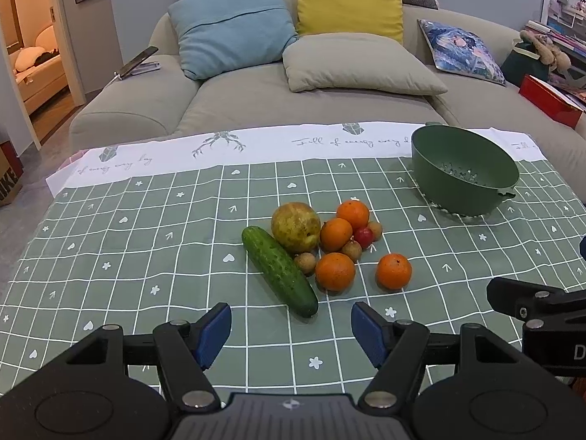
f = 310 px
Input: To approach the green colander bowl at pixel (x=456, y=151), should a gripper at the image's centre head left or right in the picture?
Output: Right
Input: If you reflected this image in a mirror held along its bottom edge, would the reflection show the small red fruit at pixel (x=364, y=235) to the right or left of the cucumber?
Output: Right
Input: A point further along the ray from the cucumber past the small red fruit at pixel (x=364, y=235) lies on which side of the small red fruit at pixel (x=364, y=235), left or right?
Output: Right
